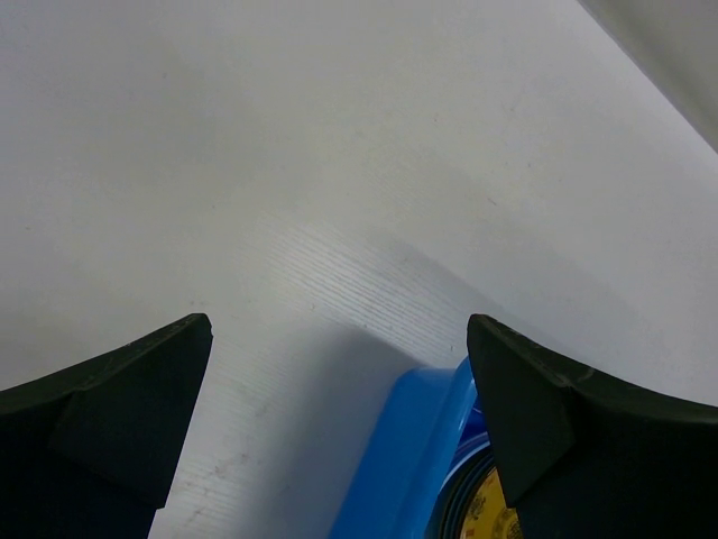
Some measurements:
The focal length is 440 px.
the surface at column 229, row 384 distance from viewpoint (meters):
0.319
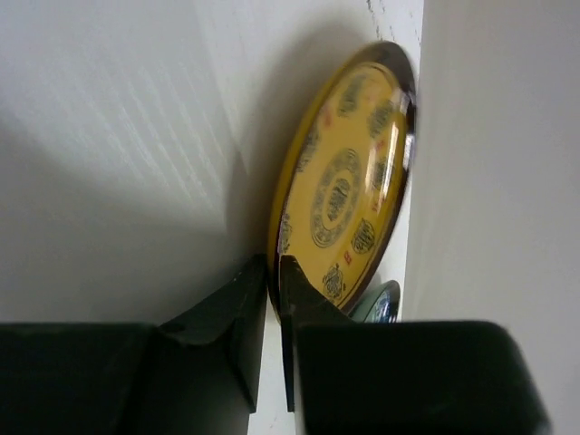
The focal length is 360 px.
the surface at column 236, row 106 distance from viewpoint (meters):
0.115
